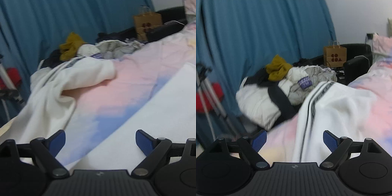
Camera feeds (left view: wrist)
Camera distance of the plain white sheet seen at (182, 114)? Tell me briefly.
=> 20 centimetres, roughly.
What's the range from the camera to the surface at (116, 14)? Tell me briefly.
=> 138 centimetres.
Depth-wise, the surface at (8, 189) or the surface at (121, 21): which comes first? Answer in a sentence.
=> Pretty sure it's the surface at (8, 189).
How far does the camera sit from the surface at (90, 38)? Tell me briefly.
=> Looks like 141 centimetres.
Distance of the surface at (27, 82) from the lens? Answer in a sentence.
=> I'd say 136 centimetres.
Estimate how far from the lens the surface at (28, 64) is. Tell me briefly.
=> 131 centimetres.
